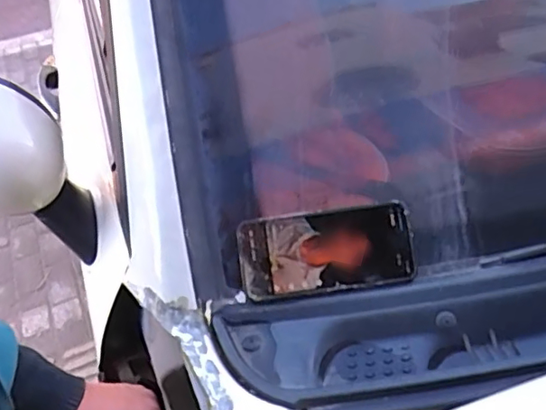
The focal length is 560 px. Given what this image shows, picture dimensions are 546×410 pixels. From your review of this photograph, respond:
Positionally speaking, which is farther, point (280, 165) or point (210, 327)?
point (280, 165)

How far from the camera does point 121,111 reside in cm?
60.9

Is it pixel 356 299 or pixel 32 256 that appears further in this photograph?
pixel 32 256

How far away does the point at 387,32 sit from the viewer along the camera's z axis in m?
1.269

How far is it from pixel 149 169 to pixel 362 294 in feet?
0.799

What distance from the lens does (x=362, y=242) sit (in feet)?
1.730

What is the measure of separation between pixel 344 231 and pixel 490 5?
1488mm

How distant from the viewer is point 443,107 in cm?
146.0

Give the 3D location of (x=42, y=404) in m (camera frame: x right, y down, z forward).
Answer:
(-0.196, 0.170, 0.486)

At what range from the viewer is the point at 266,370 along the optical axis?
489 millimetres

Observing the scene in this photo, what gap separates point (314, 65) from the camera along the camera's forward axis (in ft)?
4.860

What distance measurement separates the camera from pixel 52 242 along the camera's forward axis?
6.946ft

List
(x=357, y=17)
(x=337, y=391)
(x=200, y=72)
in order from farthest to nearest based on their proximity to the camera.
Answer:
(x=357, y=17)
(x=200, y=72)
(x=337, y=391)

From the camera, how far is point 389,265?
0.524 metres

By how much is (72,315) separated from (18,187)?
4.632ft

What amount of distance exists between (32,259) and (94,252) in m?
1.555

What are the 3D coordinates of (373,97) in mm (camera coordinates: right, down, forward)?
(269, -287, 1509)

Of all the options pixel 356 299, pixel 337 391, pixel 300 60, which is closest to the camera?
pixel 337 391

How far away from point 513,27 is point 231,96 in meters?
1.619

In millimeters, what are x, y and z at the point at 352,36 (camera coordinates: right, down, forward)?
(186, -393, 1314)

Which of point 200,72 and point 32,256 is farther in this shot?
point 32,256

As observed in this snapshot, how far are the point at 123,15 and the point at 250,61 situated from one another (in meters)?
0.981

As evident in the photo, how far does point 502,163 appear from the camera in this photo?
1180mm
